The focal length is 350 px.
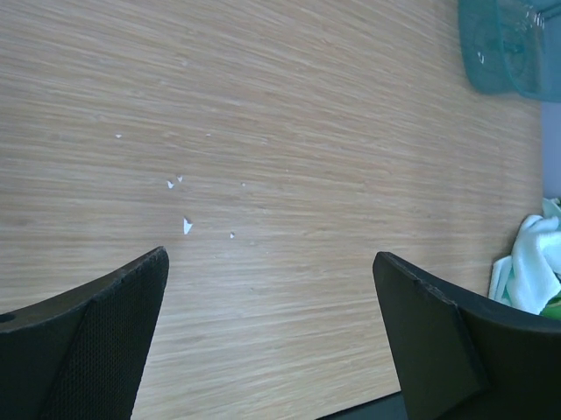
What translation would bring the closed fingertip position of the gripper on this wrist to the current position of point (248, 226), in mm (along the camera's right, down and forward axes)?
(-31, -3, 211)

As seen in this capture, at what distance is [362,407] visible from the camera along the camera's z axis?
1.429 ft

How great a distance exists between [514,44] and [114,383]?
2.824 ft

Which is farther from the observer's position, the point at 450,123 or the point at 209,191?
the point at 450,123

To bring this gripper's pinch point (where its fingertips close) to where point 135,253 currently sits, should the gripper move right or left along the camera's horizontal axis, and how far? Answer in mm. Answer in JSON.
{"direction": "left", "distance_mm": 125}

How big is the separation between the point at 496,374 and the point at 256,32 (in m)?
0.388

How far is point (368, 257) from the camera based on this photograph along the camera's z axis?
1.474ft

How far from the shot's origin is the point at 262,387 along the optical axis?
0.363m

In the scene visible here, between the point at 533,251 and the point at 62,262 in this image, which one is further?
the point at 533,251

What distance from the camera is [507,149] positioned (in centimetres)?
65.4

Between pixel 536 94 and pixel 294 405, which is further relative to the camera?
pixel 536 94

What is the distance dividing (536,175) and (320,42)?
0.587m

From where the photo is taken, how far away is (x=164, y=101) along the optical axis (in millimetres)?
319

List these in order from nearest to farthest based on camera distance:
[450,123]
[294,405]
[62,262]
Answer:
[62,262] → [294,405] → [450,123]

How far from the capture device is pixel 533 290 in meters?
0.583

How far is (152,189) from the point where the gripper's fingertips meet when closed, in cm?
20.1

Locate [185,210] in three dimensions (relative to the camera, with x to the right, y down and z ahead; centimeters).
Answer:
(-9.1, -0.1, 32.6)

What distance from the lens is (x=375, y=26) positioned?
0.473m

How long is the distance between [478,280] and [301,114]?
431 millimetres

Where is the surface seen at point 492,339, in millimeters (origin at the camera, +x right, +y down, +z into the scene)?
(42, 26, 68)

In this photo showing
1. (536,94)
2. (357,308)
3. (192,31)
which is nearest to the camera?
(192,31)

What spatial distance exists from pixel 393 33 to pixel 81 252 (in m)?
0.485

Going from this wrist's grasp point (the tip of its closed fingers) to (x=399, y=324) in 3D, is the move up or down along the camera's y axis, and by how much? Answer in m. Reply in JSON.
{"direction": "down", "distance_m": 0.021}

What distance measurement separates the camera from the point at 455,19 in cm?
57.6

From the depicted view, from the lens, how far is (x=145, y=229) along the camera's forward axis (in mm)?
306

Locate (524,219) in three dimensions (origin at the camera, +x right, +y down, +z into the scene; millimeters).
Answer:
(486, 14, 680)

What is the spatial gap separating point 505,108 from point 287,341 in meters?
0.610
